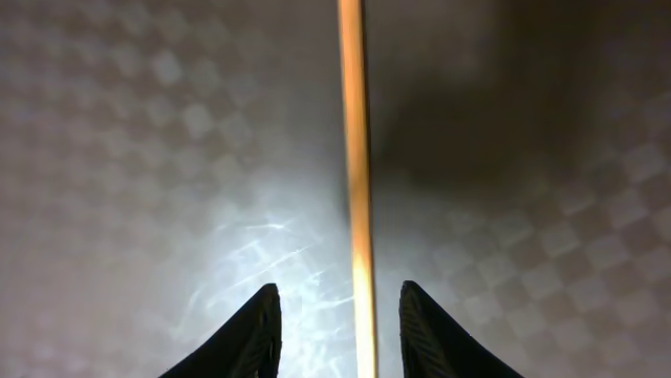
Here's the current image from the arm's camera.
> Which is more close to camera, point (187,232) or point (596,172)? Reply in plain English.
Comparing point (187,232) and point (596,172), the smaller distance from the camera belongs to point (596,172).
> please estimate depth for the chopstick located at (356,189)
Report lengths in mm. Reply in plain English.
From where the picture was taken, the chopstick located at (356,189) is about 135 millimetres away.
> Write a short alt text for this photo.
A thin orange-tan stick lies on a shiny checkered surface, with two dark gripper tips at the bottom edge.
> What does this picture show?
It shows a close, blurry view of a narrow orange-brown strip or stick running down a grey-brown checkered surface, with a pair of black gripper fingers below.
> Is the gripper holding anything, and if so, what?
Nothing that can be seen clearly
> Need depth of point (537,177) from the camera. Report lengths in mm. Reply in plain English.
The distance between the lens and point (537,177) is 126 millimetres.
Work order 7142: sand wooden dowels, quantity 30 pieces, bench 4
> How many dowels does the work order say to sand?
The work order says to sand 30 pieces.
